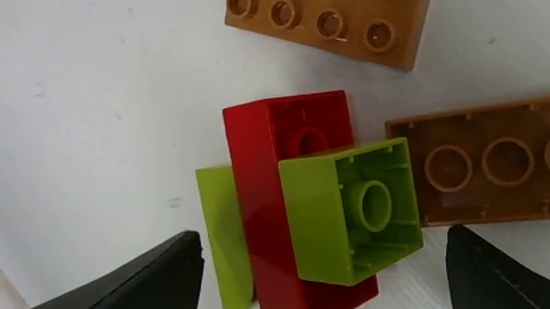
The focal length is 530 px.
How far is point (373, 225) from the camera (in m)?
0.133
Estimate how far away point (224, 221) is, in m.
0.153
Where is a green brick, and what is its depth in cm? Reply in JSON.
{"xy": [353, 215], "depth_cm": 13.0}
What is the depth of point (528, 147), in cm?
13.6
